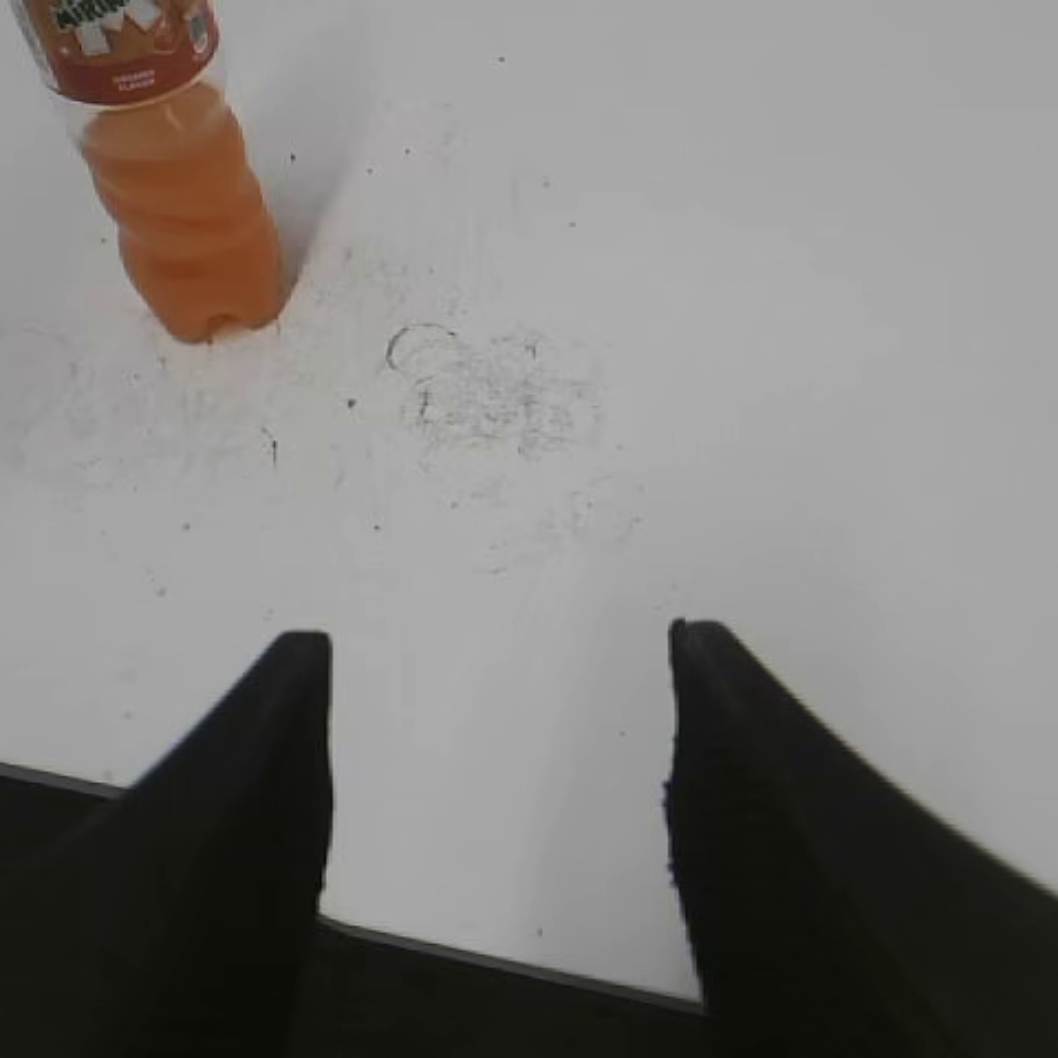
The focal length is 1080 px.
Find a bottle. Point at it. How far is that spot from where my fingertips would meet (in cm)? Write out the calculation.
Where the fingertips would meet: pixel (501, 715), depth ~ 12.1 cm
Bottle: pixel (137, 67), depth ~ 31.5 cm
Forward = object depth - fingertip depth = 31.5 - 12.1 = 19.4 cm
Right of the fingertips ~ -10.7 cm
Down from the fingertips ~ -14.7 cm
Distance = sqrt(forward**2 + right**2 + down**2) = sqrt(19.4**2 + (-10.7)**2 + (-14.7)**2) = 26.6 cm
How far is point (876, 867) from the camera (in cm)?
7.4
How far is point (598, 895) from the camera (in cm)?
31.1
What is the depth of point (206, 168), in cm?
35.6
